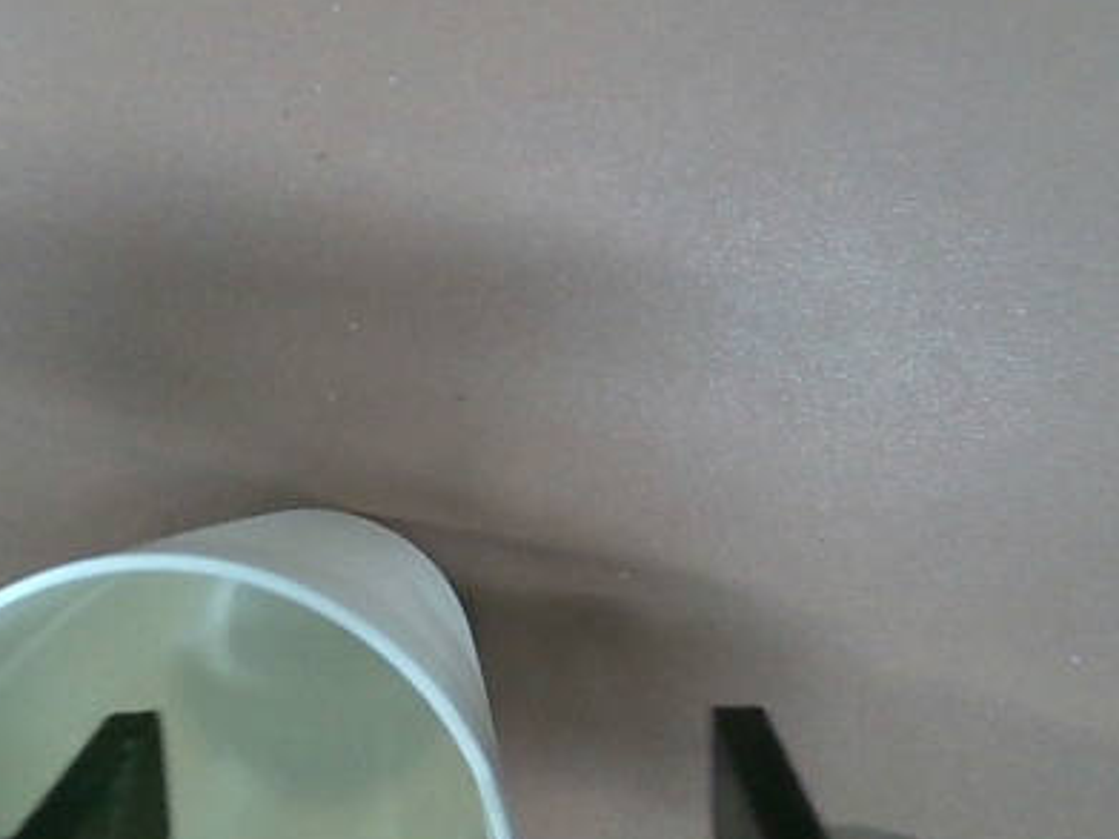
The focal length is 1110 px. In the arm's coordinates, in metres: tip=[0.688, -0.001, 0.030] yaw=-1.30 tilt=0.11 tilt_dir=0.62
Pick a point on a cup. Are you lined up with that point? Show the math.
Cup: at (296, 645)
Spot straight below the gripper: (455, 669)
Error right in the image ≈ -0.029 m
Error up in the image ≈ 0.004 m
Image right, in the arm's axes = (cos(yaw), sin(yaw)) = (cos(-1.30), sin(-1.30)) = (0.267, -0.964)
Image up, in the arm's axes = (-sin(yaw), cos(yaw)) = (0.964, 0.267)
Move = error right × image right + error up × image up = -0.029 × (0.267, -0.964) + 0.004 × (0.964, 0.267) = (-0.004, 0.029) m
Target = tip + move = (0.688, -0.001) + (-0.004, 0.029) = (0.684, 0.028) m
Length of the move = √((-0.004)² + 0.029²) = 0.029 m
Lined up (within 0.02 m)? 0.029 ≥ 0.02, so no
